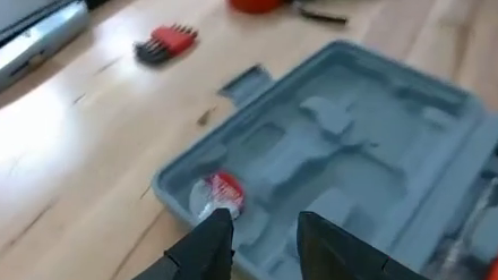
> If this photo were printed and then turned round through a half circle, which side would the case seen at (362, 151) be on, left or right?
left
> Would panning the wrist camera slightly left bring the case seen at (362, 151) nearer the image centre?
no
